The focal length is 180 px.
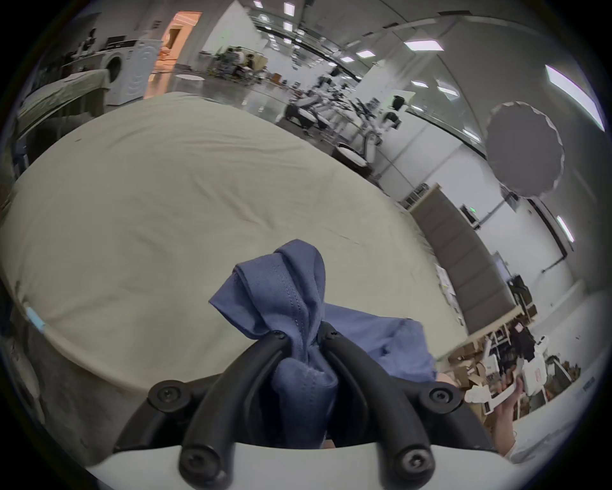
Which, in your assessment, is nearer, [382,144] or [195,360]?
[195,360]

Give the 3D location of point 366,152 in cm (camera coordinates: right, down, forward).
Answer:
(95.5, -148.6, 253.4)

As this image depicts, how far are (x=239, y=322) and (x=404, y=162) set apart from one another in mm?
3847

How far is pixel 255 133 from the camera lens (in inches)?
25.92

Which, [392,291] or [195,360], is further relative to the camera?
[392,291]

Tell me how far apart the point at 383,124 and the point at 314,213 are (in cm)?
251.6

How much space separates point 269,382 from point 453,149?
3459mm

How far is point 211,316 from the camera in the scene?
20.7 centimetres

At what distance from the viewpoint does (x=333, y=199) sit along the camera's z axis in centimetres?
62.4

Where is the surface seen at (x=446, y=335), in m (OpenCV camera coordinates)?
(0.575, 0.371, 0.538)

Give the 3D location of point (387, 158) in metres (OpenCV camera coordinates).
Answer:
(1.774, -1.918, 3.427)

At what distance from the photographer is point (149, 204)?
0.768ft

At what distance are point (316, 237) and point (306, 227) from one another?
3.2cm

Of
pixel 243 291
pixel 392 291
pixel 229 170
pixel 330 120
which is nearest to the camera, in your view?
pixel 243 291

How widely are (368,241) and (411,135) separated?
148.82 inches

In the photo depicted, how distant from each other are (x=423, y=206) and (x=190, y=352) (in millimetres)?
1652

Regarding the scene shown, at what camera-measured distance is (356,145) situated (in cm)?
446.4

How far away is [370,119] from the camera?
1.988 m

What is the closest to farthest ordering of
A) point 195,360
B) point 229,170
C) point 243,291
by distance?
point 243,291 < point 195,360 < point 229,170

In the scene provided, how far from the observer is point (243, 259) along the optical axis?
286 millimetres

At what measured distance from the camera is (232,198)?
0.357 m

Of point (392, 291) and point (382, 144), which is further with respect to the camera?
point (382, 144)

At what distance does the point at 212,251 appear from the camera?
0.865 ft
